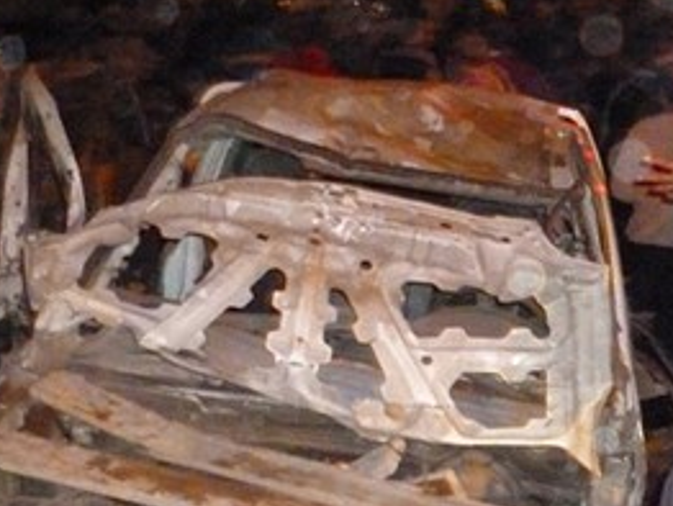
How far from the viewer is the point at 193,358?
3.40 meters

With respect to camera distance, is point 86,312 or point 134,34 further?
point 134,34

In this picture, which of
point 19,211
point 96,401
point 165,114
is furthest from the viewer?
point 165,114

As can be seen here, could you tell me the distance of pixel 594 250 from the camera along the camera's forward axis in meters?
4.00

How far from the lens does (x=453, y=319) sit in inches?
156

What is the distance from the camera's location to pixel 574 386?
3.23 metres

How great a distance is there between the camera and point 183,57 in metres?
11.1

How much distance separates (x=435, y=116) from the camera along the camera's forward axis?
405 centimetres

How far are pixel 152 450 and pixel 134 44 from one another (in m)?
7.10

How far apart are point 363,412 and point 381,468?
0.17 m

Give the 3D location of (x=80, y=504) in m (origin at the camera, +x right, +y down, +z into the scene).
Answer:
(-0.66, 0.65, 3.06)

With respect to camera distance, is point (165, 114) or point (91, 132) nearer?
point (91, 132)

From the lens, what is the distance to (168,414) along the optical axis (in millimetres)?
3384

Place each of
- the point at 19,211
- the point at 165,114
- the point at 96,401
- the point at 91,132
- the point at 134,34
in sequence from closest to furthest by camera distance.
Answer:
1. the point at 96,401
2. the point at 19,211
3. the point at 91,132
4. the point at 165,114
5. the point at 134,34

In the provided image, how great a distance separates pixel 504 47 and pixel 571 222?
4968 millimetres

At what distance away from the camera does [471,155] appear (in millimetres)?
3946

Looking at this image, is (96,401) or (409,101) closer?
(96,401)

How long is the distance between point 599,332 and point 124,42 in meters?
7.19

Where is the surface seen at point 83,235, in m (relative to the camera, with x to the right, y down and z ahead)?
(-0.74, -0.05, 3.55)

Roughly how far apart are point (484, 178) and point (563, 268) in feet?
2.05

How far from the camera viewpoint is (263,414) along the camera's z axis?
3470 mm

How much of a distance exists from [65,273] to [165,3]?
10787 mm

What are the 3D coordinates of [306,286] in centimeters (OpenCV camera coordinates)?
(-8, 9, 331)
